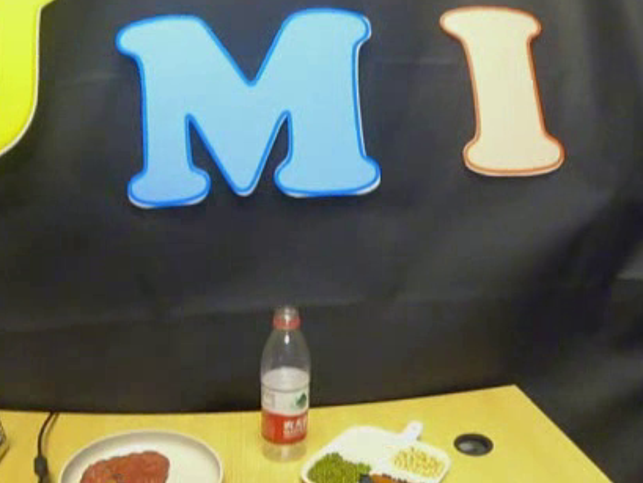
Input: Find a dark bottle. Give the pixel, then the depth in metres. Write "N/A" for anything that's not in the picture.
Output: N/A
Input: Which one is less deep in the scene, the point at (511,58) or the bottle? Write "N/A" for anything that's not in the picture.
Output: bottle
